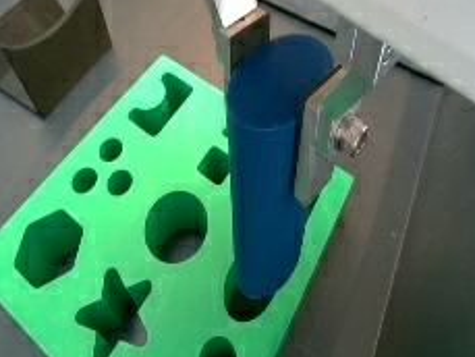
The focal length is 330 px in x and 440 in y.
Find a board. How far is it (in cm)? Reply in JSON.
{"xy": [59, 314], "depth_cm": 23.9}
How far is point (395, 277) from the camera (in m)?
0.31
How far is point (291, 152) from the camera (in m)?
0.12
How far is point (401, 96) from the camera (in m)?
0.41
